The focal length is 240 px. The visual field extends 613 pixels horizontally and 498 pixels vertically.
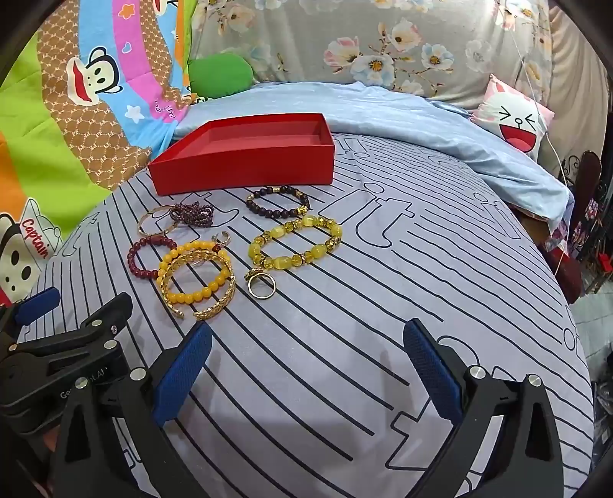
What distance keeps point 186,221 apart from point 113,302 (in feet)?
0.436

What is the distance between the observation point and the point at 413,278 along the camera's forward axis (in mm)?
176

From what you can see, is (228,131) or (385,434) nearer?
(385,434)

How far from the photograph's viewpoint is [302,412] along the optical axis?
0.357ft

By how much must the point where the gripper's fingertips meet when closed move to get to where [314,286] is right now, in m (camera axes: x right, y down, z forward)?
(0.004, -0.016, 0.043)

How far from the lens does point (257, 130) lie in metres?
0.429

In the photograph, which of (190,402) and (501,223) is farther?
(501,223)

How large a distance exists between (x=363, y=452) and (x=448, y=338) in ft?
0.307

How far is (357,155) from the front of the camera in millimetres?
356

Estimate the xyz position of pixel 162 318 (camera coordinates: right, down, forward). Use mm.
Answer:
(-108, 45, 148)

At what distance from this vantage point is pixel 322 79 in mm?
960

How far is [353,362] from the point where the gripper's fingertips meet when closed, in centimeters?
3.7

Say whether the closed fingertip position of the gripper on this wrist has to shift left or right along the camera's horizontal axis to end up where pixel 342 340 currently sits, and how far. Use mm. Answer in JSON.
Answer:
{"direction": "right", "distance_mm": 21}

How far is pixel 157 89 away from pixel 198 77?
15.99 inches

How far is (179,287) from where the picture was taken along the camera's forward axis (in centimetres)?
17.0

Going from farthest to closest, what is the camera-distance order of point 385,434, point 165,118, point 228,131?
point 165,118
point 228,131
point 385,434

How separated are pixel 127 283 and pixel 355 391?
0.675 feet

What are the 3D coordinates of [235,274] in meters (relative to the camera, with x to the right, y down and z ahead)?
(-0.056, 0.013, 0.181)

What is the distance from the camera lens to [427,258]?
191 millimetres

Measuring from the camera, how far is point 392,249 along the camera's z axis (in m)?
0.200

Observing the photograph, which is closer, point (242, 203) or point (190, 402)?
point (190, 402)

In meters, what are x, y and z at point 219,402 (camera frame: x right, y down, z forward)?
(-0.050, 0.082, 0.110)

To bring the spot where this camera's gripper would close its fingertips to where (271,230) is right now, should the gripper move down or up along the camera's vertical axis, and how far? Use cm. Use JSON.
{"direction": "up", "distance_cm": 6.2}

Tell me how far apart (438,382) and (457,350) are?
7.8 centimetres

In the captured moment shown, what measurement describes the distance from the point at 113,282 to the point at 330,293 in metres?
0.201

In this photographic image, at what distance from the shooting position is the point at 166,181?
10.21 inches

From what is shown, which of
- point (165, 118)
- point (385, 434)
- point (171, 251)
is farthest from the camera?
point (165, 118)
